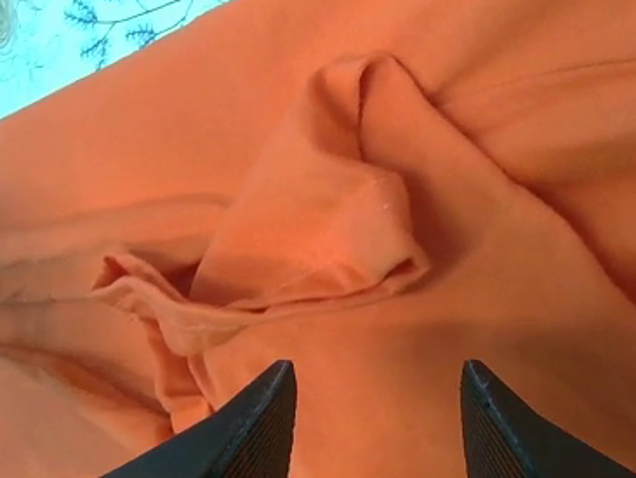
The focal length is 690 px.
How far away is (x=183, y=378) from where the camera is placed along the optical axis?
0.789 ft

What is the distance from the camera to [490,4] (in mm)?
142

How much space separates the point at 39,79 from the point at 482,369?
0.250 metres

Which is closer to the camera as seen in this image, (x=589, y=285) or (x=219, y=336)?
(x=589, y=285)

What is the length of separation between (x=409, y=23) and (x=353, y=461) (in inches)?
4.49

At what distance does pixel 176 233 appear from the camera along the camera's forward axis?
23.0 cm

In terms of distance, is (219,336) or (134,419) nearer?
(219,336)

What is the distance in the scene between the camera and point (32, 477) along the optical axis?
1.221ft

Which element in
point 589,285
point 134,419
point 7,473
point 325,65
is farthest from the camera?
point 7,473

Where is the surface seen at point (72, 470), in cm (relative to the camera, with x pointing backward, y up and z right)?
(-33.1, -11.1, -11.7)

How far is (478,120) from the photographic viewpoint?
146 mm

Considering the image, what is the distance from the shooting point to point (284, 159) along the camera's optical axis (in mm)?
170

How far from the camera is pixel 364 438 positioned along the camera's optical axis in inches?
7.19

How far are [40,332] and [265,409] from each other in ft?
0.871

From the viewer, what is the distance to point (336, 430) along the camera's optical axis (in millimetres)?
190

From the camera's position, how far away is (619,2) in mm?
123

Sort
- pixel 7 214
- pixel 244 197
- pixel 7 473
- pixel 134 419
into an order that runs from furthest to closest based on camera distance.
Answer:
1. pixel 7 473
2. pixel 7 214
3. pixel 134 419
4. pixel 244 197

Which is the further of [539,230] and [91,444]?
[91,444]

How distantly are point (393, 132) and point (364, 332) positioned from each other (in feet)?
0.178

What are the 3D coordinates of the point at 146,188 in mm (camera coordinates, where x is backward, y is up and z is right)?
(-250, 17, -60)

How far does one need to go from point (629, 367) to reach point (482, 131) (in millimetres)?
57

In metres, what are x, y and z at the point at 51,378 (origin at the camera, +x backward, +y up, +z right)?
(-0.315, -0.063, -0.119)

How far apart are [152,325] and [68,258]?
0.223ft
